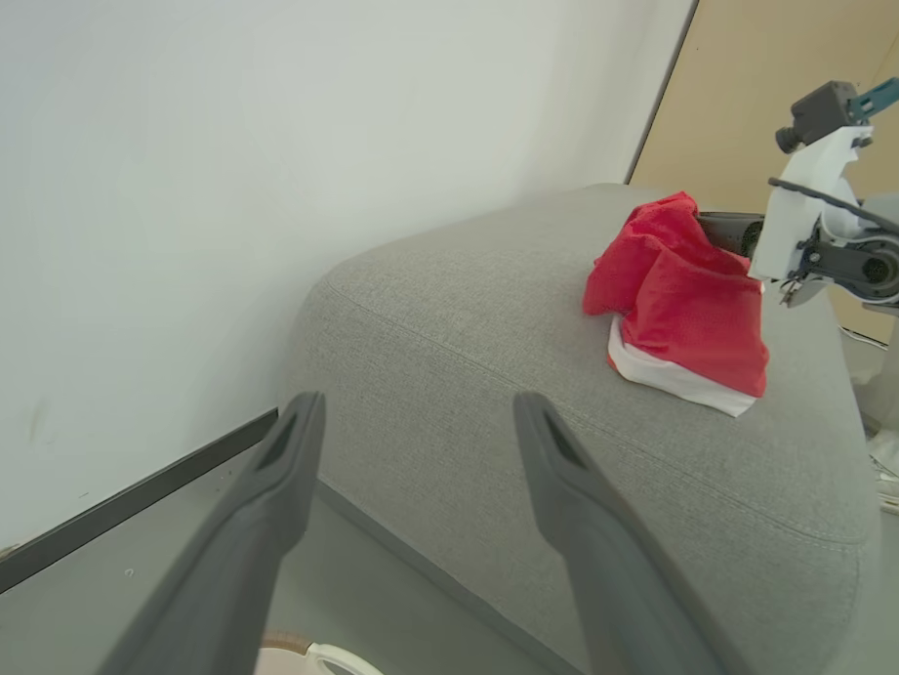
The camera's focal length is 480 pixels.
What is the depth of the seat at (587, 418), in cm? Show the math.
Real span: about 47.5 cm
Edges: (337, 267), (862, 584)
Span in pixels = sqrt((862 - 337)^2 + (584 - 267)^2) = 613 px
Distance from the camera = focal length * real span / span in pixels = 480 * 47.5 / 613 = 37.2 cm
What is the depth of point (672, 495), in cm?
32.1
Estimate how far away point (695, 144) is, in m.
1.301
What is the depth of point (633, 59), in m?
1.165
